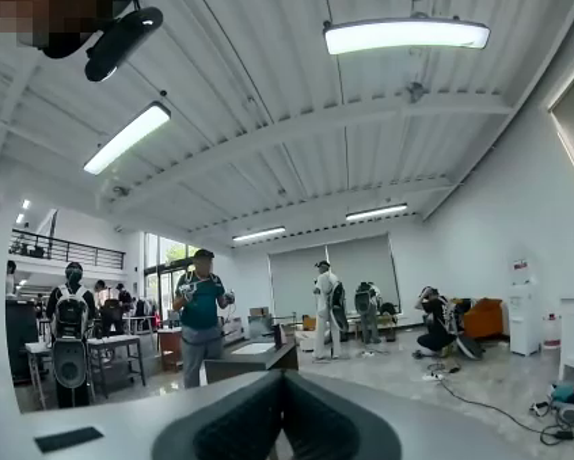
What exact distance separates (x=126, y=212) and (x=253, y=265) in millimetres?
3374

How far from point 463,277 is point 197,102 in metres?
5.02

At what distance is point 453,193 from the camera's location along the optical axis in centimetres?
350.7

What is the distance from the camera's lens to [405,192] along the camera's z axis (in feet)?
11.59

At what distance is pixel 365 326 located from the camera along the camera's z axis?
3795 mm

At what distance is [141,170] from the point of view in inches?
93.30

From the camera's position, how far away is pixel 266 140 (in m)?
2.10

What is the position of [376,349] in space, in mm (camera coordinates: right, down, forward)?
(1719, 2183, 3234)

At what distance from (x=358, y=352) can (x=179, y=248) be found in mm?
4973

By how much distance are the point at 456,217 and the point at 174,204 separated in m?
5.33

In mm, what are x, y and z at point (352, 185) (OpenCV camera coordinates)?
(1136, -807, 3563)

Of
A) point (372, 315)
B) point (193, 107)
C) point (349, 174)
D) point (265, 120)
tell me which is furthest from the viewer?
point (372, 315)

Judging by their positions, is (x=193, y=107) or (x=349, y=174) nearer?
(x=193, y=107)

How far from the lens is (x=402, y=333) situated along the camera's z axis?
412.1cm

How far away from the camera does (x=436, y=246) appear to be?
173.36 inches

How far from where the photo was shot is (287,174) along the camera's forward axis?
10.116 feet

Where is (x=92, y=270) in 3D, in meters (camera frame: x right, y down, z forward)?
(-5.249, 0.846, 4.205)

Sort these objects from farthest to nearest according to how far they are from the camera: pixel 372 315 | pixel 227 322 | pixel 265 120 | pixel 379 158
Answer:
1. pixel 227 322
2. pixel 372 315
3. pixel 379 158
4. pixel 265 120

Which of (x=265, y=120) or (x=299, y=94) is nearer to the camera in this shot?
(x=299, y=94)

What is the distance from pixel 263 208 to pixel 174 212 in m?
1.70

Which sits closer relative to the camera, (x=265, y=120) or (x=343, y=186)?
(x=265, y=120)

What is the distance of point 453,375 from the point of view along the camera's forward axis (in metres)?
1.55

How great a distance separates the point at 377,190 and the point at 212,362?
372.1 centimetres
